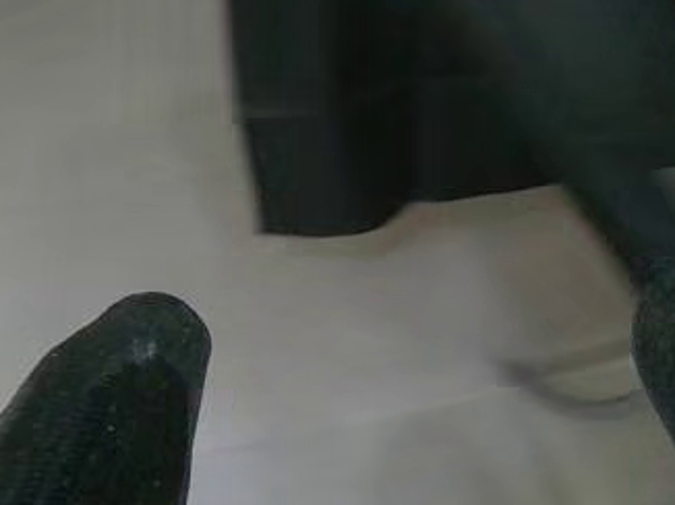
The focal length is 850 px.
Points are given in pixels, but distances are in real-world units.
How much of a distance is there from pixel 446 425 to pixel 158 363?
2.868 feet

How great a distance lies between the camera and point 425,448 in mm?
918

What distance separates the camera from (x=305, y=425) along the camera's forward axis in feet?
3.111

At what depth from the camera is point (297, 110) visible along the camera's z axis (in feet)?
2.822

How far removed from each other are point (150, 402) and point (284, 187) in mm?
847

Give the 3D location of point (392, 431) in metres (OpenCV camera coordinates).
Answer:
(0.061, 0.197, 0.934)

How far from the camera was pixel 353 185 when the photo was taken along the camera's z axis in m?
0.923

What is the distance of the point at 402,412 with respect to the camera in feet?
3.100

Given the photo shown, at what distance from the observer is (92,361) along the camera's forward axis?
0.081 meters

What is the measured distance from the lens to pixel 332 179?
91.1cm

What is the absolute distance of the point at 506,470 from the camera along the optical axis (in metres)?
0.893

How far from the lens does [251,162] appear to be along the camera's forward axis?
90.5 centimetres

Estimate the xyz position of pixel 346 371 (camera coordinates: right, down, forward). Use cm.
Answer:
(1.2, 13.9, 99.0)

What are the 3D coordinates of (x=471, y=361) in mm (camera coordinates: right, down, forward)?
(156, 126, 979)
